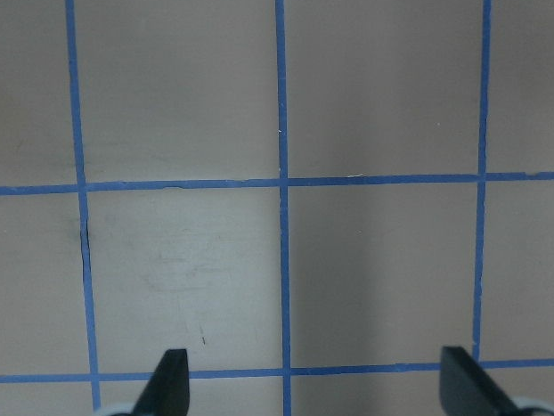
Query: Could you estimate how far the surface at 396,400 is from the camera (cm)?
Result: 52.7 cm
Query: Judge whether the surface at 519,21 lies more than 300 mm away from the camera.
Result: Yes
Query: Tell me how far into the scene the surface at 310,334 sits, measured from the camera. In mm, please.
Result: 516 mm
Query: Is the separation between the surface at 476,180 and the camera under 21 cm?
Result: No
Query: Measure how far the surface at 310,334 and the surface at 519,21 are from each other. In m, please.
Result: 0.452 m
